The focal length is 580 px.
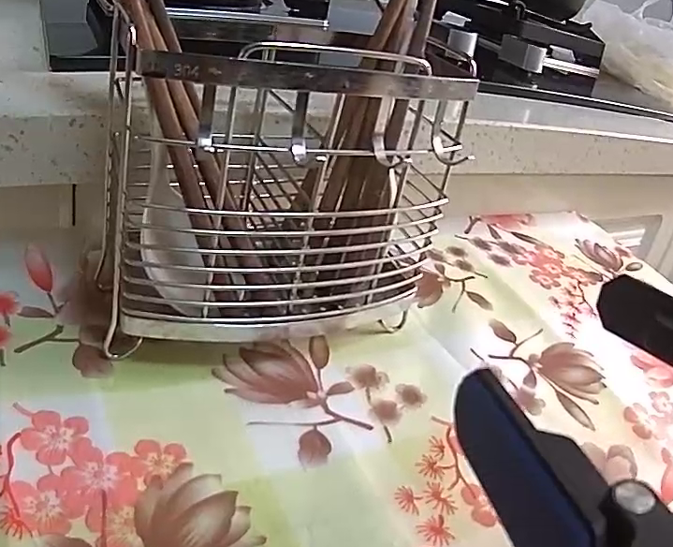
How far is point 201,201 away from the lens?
0.246 m

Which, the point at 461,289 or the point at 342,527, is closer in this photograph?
the point at 342,527

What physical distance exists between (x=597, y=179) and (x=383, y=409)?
1.257ft

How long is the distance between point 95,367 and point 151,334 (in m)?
0.035

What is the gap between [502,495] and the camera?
10.1cm

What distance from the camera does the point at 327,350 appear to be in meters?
0.302

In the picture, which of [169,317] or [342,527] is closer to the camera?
[342,527]

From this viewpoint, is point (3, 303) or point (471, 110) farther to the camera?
point (471, 110)

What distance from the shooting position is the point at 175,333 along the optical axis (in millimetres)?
249

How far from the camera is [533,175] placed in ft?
1.518

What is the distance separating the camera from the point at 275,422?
25.2cm

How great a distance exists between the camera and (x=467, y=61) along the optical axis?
0.832ft

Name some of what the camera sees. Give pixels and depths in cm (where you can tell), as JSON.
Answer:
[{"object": "flowered desk", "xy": [132, 502], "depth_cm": 19.7}, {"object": "wire caddy", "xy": [282, 202]}]

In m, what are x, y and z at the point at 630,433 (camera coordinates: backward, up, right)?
(-0.295, -0.094, 0.174)

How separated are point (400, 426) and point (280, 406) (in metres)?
0.058

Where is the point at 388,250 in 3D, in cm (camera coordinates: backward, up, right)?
(-29.6, 1.1, 2.7)

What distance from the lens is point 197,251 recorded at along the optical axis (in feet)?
0.779

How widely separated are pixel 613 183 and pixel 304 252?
17.11 inches
